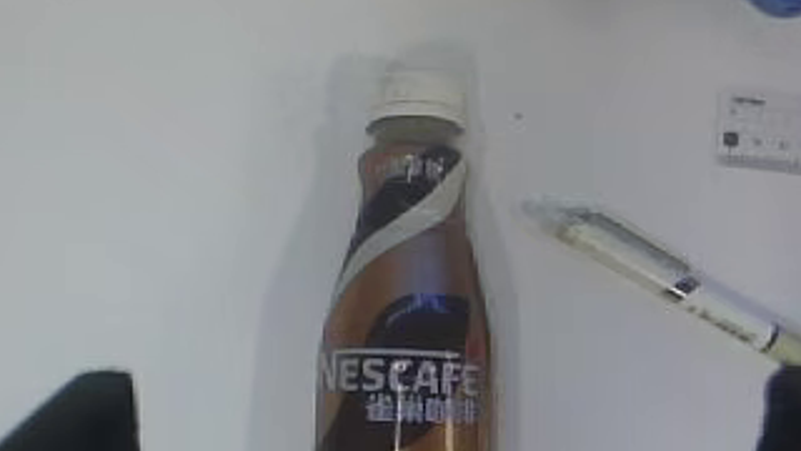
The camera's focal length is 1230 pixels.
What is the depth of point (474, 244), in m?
0.440
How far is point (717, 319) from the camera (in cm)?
43.8
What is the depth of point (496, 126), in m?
0.449
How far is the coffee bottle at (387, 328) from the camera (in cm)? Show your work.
Actual size ≈ 5.1 cm
Edge pixels: (327, 327), (487, 330)
Size in the image = √((487 - 327)² + (330 - 327)²) = 160 px
Depth = focal length × actual size / size in the image = 1230 × 5.1 / 160 = 39.2 cm
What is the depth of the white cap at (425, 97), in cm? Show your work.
Actual size ≈ 2.9 cm
Edge pixels: (379, 95), (464, 100)
Size in the image = √((464 - 379)² + (100 - 95)²) = 85 px
Depth = focal length × actual size / size in the image = 1230 × 2.9 / 85 = 42.0 cm
